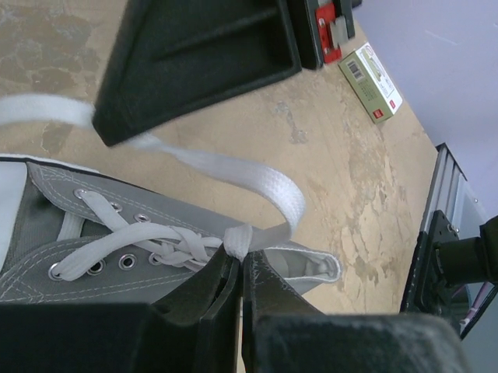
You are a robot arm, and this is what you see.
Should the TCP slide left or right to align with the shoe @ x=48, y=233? left
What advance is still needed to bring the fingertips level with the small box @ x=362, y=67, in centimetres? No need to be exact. 38 centimetres
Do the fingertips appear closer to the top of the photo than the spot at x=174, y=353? yes
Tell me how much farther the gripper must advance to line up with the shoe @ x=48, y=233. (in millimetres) 16 millimetres
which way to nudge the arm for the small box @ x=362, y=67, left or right right
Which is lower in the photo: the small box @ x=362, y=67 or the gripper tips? the gripper tips
